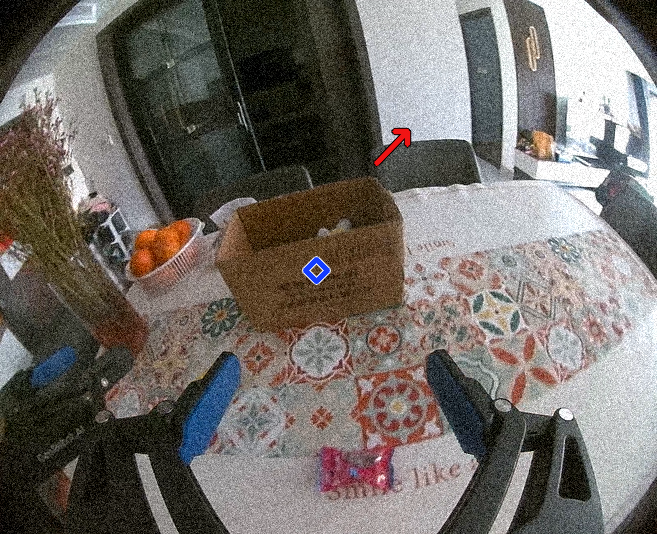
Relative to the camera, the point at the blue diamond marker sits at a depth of 0.310m.
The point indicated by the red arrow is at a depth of 1.229m.
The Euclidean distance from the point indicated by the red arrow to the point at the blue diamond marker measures 1.337m.
